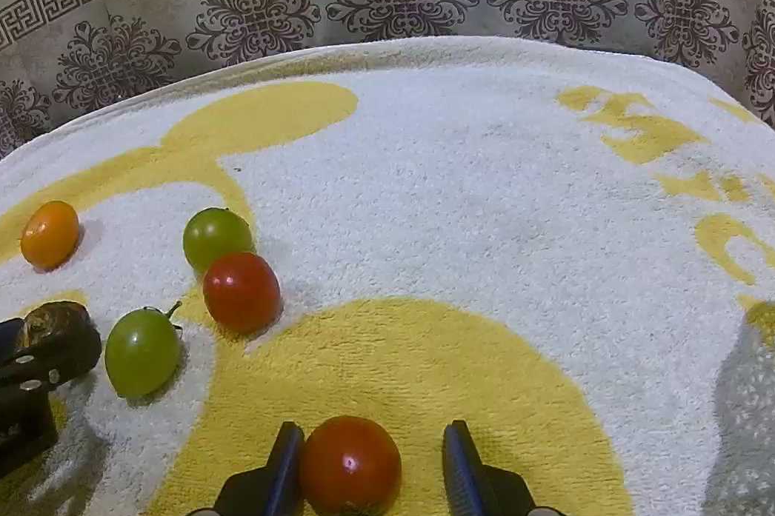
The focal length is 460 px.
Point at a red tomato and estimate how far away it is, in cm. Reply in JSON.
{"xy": [241, 289], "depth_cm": 15.3}
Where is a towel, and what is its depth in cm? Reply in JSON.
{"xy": [558, 249], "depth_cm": 16.3}
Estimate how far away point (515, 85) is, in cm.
25.5
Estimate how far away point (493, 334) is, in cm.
14.5
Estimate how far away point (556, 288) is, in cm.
15.2
